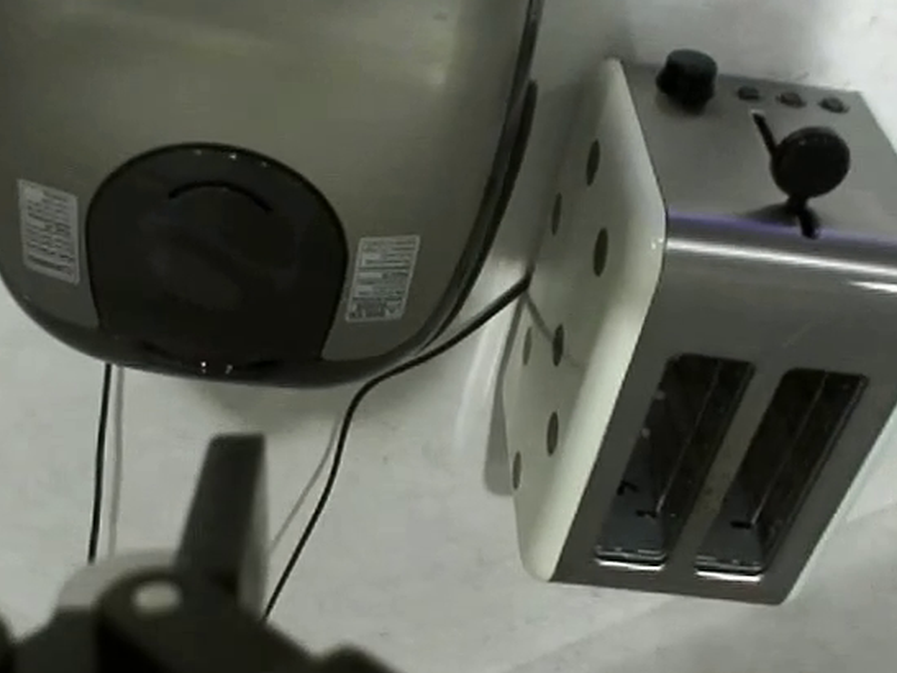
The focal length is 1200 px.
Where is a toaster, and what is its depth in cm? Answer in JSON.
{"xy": [746, 319], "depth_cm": 52.2}
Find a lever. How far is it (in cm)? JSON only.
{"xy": [809, 161], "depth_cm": 51.1}
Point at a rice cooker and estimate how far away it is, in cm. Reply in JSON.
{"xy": [250, 79], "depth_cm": 43.0}
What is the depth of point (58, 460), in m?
0.852
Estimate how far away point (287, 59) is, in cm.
42.7
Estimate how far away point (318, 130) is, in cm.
44.1
